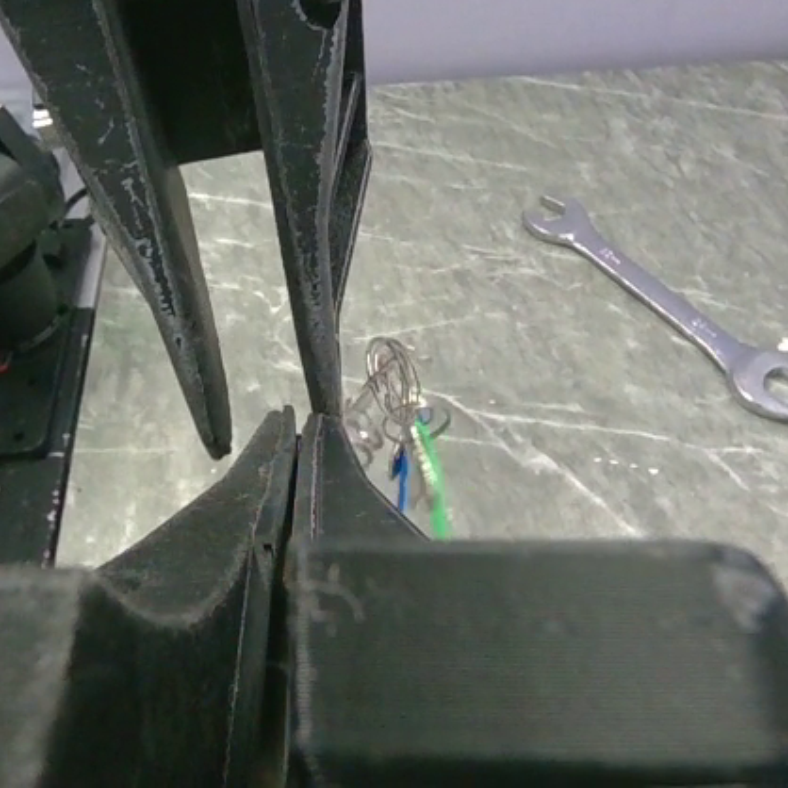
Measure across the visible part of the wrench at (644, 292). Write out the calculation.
Physical size ≈ 19.4 cm
Edges: (527, 211), (769, 378)
Size in the image = √((769 - 527)² + (378 - 211)²) = 294 px
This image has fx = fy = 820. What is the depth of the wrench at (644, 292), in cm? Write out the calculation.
Distance = focal length × physical size / size in the image = 820 × 19.4 / 294 = 54.1 cm
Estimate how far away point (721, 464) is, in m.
0.45
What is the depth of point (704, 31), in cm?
73.4
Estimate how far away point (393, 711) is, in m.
0.03
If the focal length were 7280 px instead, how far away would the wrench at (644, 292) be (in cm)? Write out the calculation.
Distance = focal length × physical size / size in the image = 7280 × 19.4 / 294 = 480.4 cm
